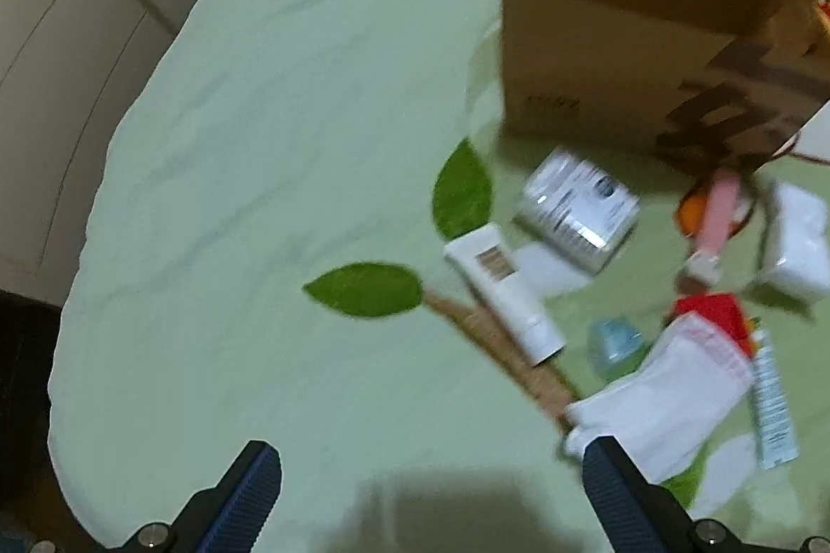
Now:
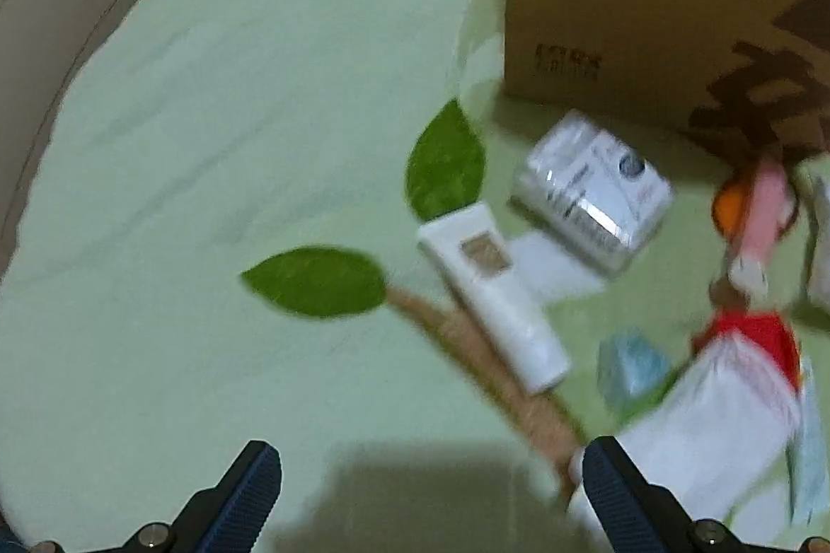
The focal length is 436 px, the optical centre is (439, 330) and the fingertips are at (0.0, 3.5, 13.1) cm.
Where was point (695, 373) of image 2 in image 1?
[661, 343]
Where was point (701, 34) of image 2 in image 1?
[653, 78]
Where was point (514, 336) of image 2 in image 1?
[522, 323]
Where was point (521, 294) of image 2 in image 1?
[525, 291]
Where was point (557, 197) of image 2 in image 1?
[548, 216]
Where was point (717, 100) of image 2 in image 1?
[677, 125]
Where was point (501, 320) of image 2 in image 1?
[511, 312]
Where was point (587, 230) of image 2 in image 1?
[571, 239]
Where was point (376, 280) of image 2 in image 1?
[414, 286]
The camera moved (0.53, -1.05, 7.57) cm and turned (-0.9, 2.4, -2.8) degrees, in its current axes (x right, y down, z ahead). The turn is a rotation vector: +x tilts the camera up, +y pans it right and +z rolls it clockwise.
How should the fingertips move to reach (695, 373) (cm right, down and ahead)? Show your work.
Same point in image 1: (661, 343)
Lens distortion: too large to triangulate
Depth ≈ 19.1 cm
Right of the camera ≈ 12.8 cm
Down from the camera ≈ 2.2 cm
Offset = (right, down, depth) - fingertips = (12.8, 2.2, 19.1) - (0.0, 3.5, 13.1) = (12.8, -1.3, 6.0) cm
Would the fingertips close on that exact spot? no
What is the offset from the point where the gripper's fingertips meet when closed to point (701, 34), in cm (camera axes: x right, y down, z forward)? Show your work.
Same point in image 1: (653, 78)
Lens distortion: too large to triangulate
Depth ≈ 15.1 cm
Right of the camera ≈ 13.2 cm
Down from the camera ≈ -15.0 cm
Offset = (right, down, depth) - fingertips = (13.2, -15.0, 15.1) - (0.0, 3.5, 13.1) = (13.2, -18.5, 2.0) cm
Would the fingertips close on that exact spot? no
